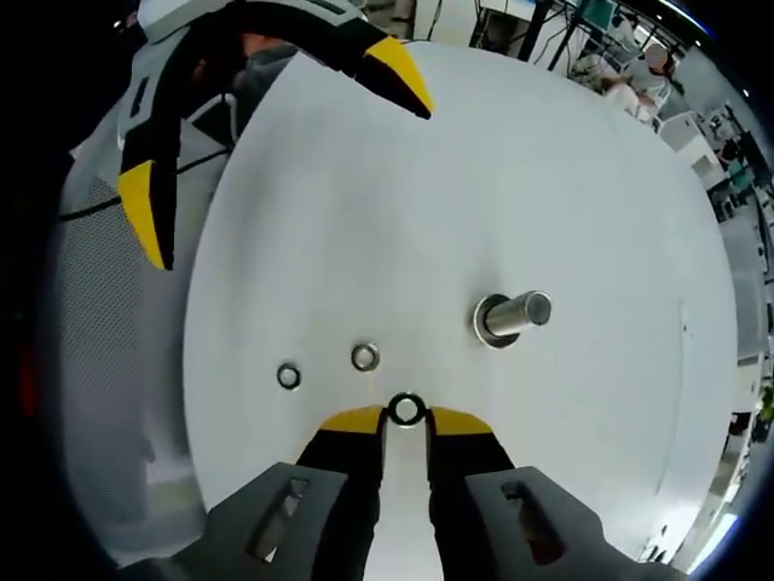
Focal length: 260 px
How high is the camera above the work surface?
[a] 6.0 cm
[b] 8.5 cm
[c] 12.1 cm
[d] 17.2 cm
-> [d]
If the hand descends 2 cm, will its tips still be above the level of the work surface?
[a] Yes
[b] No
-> [a]
